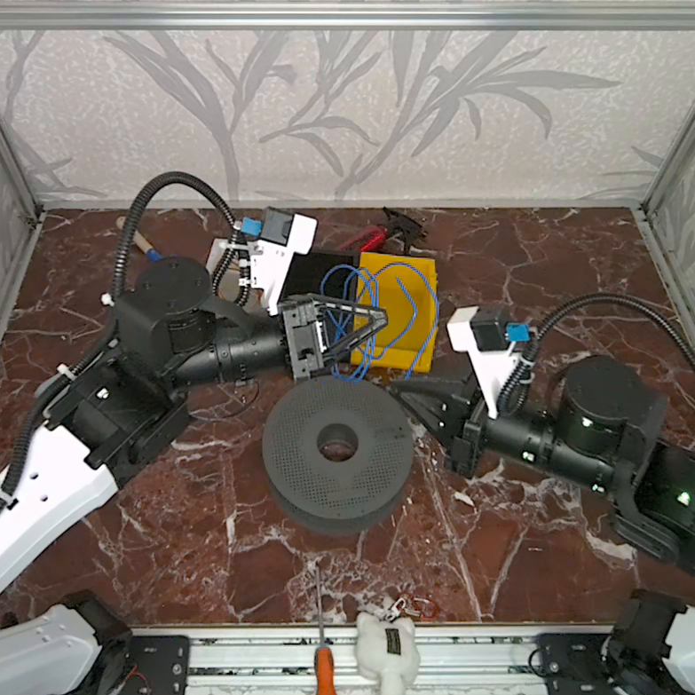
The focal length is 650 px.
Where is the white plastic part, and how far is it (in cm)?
(387, 649), 73.5 cm
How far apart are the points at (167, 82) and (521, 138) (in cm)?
62.8
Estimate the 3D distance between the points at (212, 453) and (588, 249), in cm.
74.3
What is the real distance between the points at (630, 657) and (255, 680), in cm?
40.8
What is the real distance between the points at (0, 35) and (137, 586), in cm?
82.3
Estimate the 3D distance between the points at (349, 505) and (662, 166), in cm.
85.9
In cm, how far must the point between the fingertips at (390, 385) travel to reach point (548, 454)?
15.5
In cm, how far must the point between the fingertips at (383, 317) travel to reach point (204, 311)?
17.8
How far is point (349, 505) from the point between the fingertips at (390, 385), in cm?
25.5
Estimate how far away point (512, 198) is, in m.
1.28
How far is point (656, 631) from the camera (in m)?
0.65
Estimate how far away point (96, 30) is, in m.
1.01
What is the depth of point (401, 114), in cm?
114.1
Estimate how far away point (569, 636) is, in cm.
77.2
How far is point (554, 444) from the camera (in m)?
0.55
